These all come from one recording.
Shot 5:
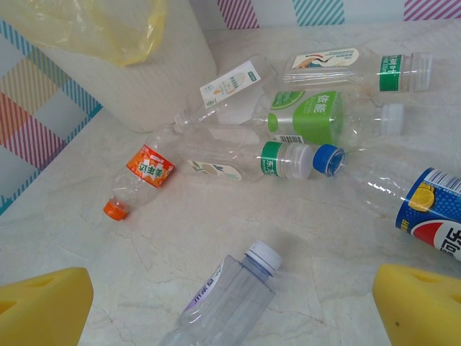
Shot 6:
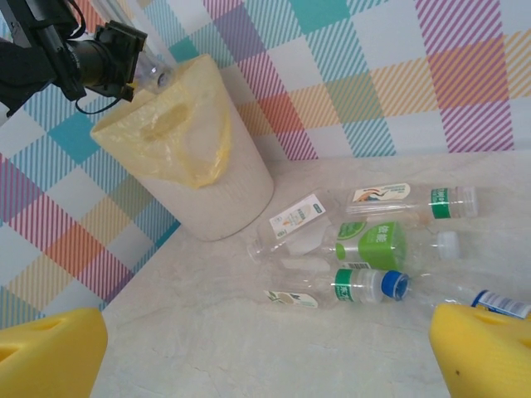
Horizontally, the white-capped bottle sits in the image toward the right.
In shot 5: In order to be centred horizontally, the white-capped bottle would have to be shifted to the left.
